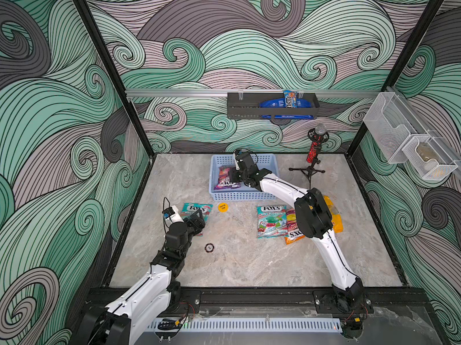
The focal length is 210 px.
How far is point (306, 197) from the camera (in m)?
0.64
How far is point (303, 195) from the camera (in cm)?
63.0
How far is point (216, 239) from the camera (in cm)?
90.9
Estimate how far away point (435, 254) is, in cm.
73.4
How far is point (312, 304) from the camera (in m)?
0.75
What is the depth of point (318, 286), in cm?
79.5
